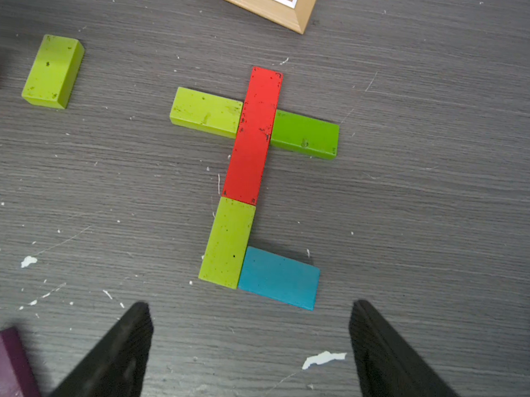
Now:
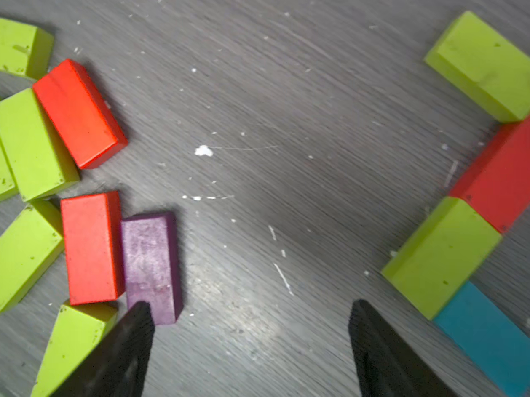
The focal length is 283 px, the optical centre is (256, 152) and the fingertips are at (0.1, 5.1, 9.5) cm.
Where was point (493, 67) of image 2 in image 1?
[207, 111]
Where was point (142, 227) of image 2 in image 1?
out of view
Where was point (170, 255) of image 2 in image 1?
[15, 365]
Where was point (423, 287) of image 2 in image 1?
[222, 268]
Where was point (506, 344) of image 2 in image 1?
[290, 274]
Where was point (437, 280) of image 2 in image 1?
[228, 257]
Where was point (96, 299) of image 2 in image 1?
out of view
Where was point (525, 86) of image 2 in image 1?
[229, 113]
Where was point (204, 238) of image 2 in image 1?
[50, 333]
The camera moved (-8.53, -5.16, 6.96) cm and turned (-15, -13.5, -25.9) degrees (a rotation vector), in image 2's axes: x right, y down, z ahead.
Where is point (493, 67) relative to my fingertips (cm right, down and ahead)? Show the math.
Same point in image 1: (207, 111)
Lens distortion: small
Corrected for the turn = (207, 111) rotated by (15, 13.5, 25.9) degrees = (313, 29)
Shift in x = 313 - 493 = -180 px
Pixels from centre = 313 - 256 = 57 px
Depth = (focal length * move right - pixels from centre * move ahead) / shift = (283 * (-8.53) - 57 * 6.96) / (-180) = (-2413.99 - 396.72) / (-180) = -2810.71 / (-180) = 15.6 cm
Right of the camera: about 13.2 cm
Down from the camera: about -4.4 cm
From the fingertips = (right, down, depth) - fingertips = (13.2, -4.4, 15.6) - (0.1, 5.1, 9.5) = (13.1, -9.5, 6.1) cm
Would closing now pinch that exact spot? no
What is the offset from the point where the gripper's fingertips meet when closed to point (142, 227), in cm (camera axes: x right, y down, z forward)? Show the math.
Same point in image 1: out of view, so can't triangulate
Estimated depth: about 16.4 cm
Right of the camera: about -6.6 cm
Down from the camera: about 4.1 cm
From the fingertips = (right, down, depth) - fingertips = (-6.6, 4.1, 16.4) - (0.1, 5.1, 9.5) = (-6.7, -1.0, 6.9) cm
Would closing now pinch that exact spot? no
